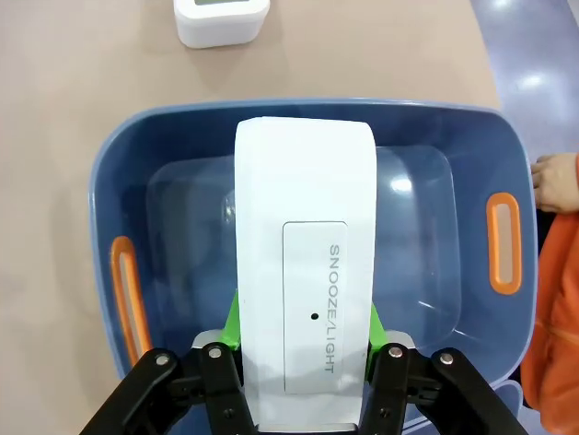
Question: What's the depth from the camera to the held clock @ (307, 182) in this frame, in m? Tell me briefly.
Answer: The held clock @ (307, 182) sits 0.098 m from the camera.

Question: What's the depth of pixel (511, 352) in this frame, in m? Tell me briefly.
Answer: Pixel (511, 352) sits 0.207 m from the camera.

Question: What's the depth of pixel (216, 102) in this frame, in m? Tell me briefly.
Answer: Pixel (216, 102) sits 0.152 m from the camera.

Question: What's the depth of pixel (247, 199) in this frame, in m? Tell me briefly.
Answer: Pixel (247, 199) sits 0.099 m from the camera.

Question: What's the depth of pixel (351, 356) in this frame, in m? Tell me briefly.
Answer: Pixel (351, 356) sits 0.107 m from the camera.

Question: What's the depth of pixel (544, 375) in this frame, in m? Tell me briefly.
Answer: Pixel (544, 375) sits 0.313 m from the camera.

